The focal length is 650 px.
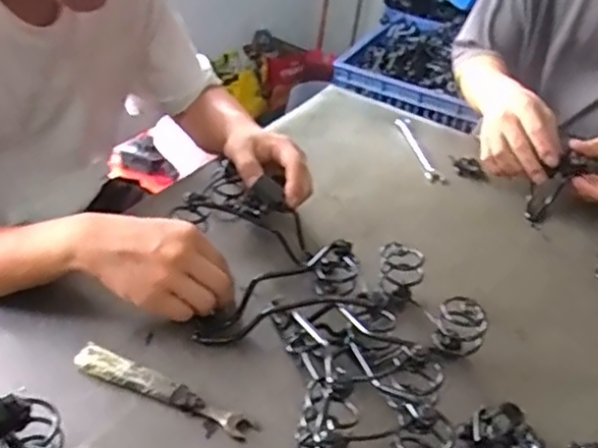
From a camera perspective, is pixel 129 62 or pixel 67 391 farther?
pixel 129 62

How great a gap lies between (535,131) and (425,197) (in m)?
0.162

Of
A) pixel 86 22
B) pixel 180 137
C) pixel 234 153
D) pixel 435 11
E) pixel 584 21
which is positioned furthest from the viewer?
pixel 435 11

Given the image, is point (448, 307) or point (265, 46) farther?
point (265, 46)

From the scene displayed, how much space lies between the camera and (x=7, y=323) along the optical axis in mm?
621

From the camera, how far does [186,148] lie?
1477 mm

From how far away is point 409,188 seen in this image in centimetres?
89.0

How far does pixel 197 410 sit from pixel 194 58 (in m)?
0.615

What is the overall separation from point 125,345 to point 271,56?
7.758 feet

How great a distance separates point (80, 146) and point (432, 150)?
52.5 centimetres

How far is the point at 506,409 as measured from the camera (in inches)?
21.34

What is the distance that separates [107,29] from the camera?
84.8 cm

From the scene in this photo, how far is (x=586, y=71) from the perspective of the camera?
1.077m

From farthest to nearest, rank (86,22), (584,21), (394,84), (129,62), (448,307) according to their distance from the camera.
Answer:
(394,84)
(584,21)
(129,62)
(86,22)
(448,307)

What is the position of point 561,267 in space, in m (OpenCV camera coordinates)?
(0.299, 0.050, 0.752)

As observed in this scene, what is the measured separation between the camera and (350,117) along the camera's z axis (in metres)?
1.029

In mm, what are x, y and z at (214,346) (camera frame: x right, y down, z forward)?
(-80, 116, 617)

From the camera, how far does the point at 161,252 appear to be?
22.89 inches

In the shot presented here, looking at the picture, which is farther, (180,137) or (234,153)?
(180,137)

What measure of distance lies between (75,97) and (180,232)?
0.415 metres

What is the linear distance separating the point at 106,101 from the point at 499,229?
22.87 inches

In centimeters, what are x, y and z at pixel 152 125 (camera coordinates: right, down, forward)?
(-32.5, -22.0, 144.3)

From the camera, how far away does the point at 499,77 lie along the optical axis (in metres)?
1.164
